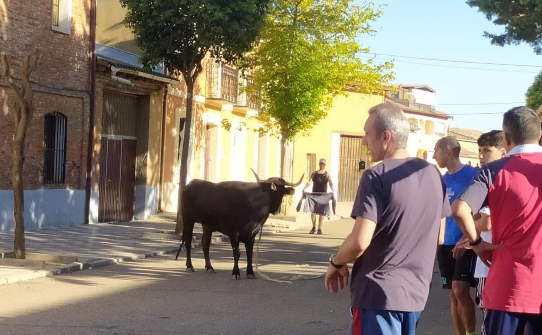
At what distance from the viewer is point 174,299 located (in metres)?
9.96

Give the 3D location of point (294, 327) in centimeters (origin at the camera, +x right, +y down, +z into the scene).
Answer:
(25, 169, 829)

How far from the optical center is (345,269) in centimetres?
434

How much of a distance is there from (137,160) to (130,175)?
0.53 m

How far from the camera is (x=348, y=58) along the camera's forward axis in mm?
24469

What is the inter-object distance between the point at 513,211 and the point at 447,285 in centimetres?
304

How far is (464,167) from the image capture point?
7.68m

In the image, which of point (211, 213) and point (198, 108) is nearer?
point (211, 213)

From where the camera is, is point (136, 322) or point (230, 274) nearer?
point (136, 322)

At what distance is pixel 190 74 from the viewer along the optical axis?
18125 mm

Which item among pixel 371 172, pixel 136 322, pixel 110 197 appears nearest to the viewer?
pixel 371 172

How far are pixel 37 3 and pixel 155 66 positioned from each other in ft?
10.00

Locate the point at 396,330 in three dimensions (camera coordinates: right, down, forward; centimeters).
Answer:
(67, 88, 421)

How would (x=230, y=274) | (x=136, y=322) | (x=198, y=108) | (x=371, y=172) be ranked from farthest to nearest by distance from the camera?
(x=198, y=108) → (x=230, y=274) → (x=136, y=322) → (x=371, y=172)

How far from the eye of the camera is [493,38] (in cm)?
1593

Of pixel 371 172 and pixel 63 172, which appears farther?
pixel 63 172

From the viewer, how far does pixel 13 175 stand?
1241 centimetres

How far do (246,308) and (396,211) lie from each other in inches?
217

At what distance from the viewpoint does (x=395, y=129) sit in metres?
4.32

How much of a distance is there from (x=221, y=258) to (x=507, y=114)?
1020 centimetres

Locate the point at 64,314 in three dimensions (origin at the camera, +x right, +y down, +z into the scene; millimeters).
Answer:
(-2303, 1638, 8750)

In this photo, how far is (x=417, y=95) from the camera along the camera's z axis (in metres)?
68.5

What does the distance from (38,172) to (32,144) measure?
29.1 inches
